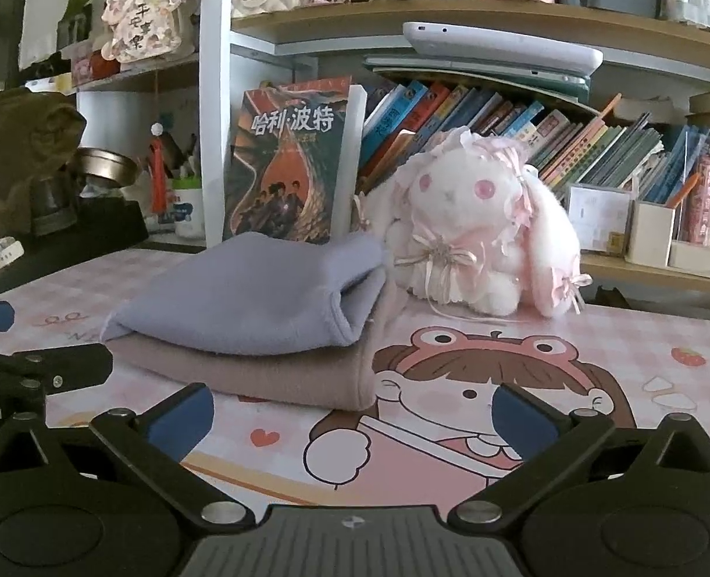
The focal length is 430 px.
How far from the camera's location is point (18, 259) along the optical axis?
0.455 metres

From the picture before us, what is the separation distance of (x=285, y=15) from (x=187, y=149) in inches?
17.54

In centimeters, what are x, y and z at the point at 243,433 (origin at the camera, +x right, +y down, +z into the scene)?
(-6.4, 8.3, 23.5)

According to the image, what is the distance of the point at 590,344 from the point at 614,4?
362 millimetres

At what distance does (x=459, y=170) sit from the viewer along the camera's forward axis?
38.6 centimetres

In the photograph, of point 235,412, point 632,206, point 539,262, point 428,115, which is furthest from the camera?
point 428,115

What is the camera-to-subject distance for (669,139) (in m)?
0.431

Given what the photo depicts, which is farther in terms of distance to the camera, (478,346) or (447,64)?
(447,64)

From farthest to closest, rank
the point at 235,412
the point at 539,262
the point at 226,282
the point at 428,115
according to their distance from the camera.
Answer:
1. the point at 428,115
2. the point at 539,262
3. the point at 226,282
4. the point at 235,412

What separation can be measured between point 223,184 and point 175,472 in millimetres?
534

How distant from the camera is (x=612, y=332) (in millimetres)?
361

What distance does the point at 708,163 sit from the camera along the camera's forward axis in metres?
0.397

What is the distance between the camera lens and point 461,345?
34.6cm

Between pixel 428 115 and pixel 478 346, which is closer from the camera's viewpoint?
pixel 478 346

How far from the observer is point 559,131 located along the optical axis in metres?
0.484

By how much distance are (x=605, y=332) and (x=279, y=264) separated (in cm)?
30.4

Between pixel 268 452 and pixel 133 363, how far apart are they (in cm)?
14.9

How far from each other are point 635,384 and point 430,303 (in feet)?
0.696

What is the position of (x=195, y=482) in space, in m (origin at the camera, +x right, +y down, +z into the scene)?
(-0.026, 0.031, 0.062)

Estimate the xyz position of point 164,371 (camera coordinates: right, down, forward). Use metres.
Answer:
(-0.131, 0.057, 0.276)

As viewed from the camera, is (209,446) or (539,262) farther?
(539,262)

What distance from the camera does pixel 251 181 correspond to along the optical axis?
516 millimetres

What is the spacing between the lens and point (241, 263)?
363 millimetres
